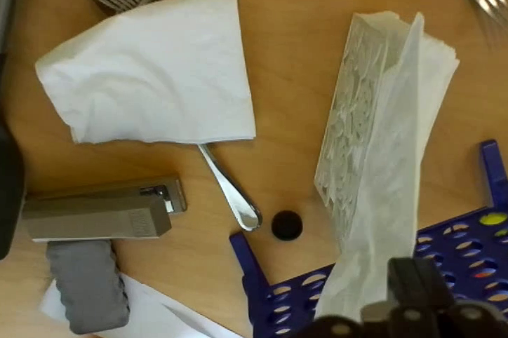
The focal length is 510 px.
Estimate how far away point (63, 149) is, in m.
0.460
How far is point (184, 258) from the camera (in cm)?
52.5
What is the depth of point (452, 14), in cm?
43.6
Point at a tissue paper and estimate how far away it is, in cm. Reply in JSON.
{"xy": [142, 80], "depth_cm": 41.3}
